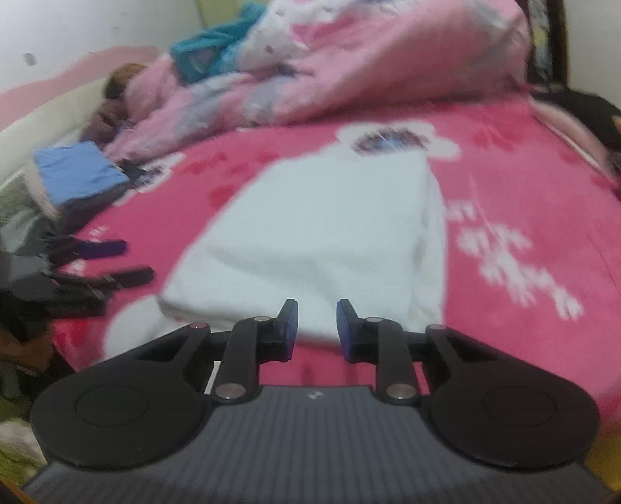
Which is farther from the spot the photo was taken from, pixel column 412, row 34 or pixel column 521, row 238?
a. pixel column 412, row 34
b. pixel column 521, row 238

a. pixel column 412, row 34

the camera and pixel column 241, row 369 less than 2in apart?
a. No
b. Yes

a. No

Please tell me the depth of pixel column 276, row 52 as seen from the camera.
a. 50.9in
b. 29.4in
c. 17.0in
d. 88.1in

b. 29.4in

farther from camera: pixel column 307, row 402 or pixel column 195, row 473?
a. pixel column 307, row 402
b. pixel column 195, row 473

a. pixel column 307, row 402

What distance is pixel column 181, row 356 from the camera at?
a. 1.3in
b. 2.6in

b. 2.6in

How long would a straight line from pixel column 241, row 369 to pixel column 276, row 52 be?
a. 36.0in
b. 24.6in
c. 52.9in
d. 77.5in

a. 36.0in

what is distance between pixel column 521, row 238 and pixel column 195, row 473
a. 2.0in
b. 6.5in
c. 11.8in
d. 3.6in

c. 11.8in

